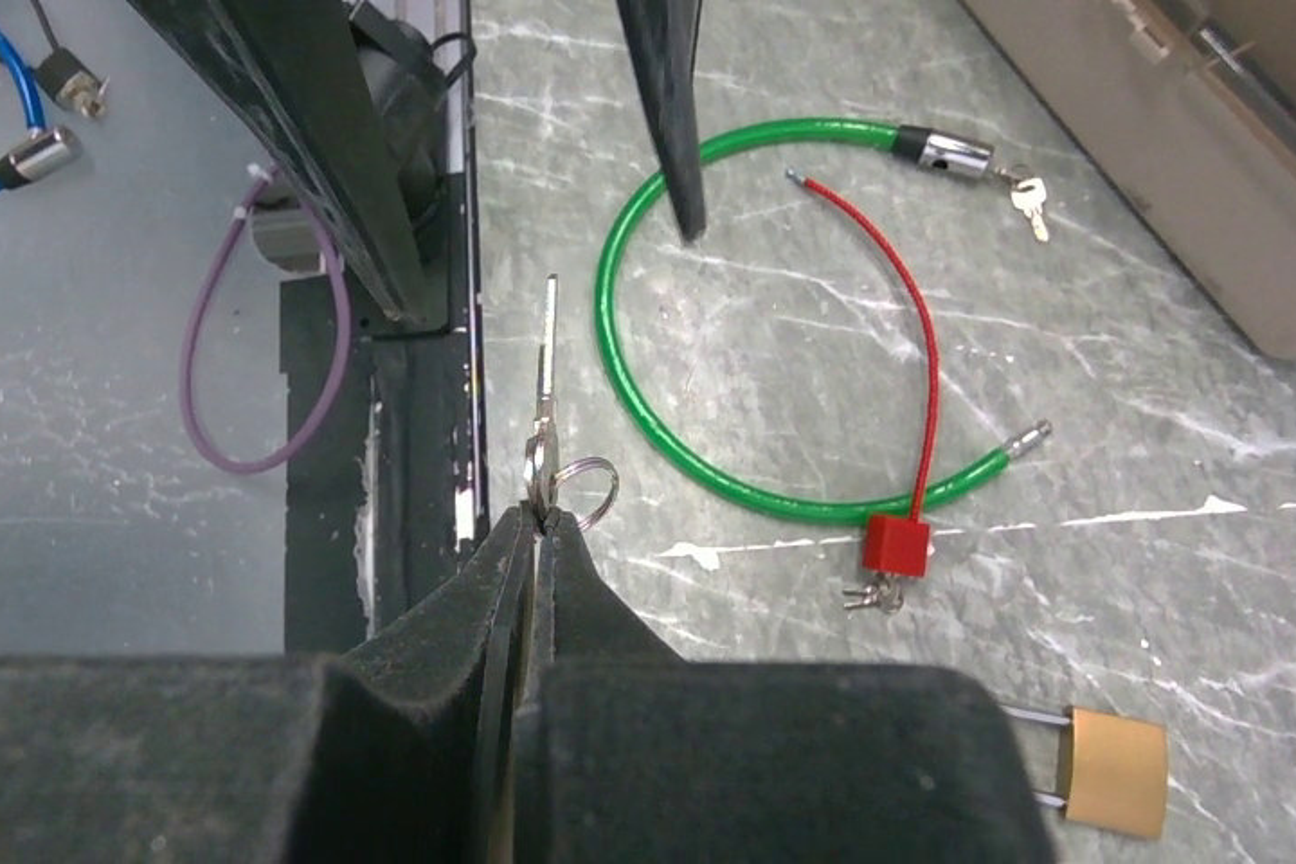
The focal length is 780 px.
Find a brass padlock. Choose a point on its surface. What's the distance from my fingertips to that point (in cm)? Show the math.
Where the fingertips would meet: at (540, 526), depth ≈ 14.9 cm
Brass padlock: at (1115, 769), depth ≈ 39.9 cm
Forward = object depth - fingertip depth = 39.9 - 14.9 = 25.0 cm
Right of the fingertips ≈ 28.7 cm
Down from the fingertips ≈ 15.8 cm
Straight-line distance = sqrt(forward^2 + right^2 + down^2) = sqrt(25.0^2 + 28.7^2 + 15.8^2) = 41.2 cm
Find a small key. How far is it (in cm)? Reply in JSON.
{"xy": [1030, 197], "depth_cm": 49.2}
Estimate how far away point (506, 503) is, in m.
0.478
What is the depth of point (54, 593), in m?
0.489
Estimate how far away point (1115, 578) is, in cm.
43.5
